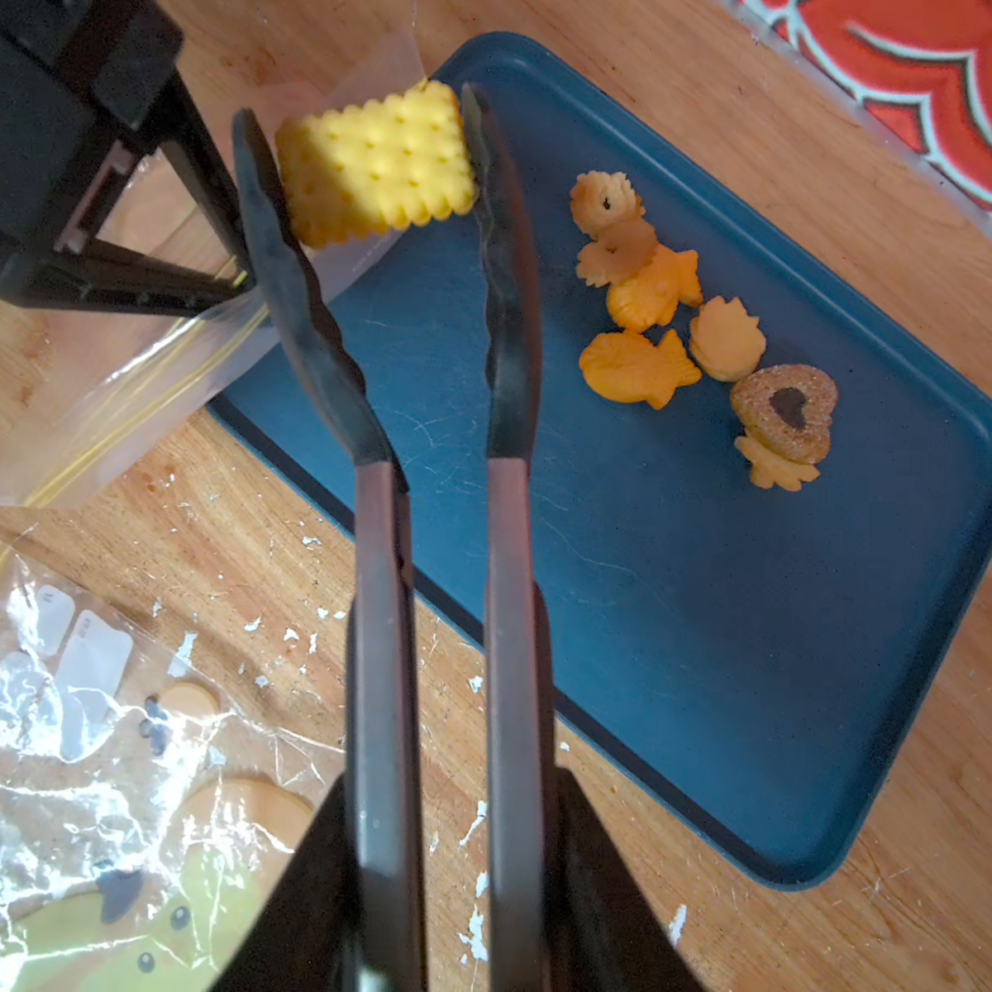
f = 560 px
If the camera rolled a half turn around its lens axis, which side of the image would the blue tray at column 756, row 617 be on, right or left?
Answer: left
Dragging the blue tray at column 756, row 617 to the right in the image: away from the centre or toward the centre?
Answer: away from the centre
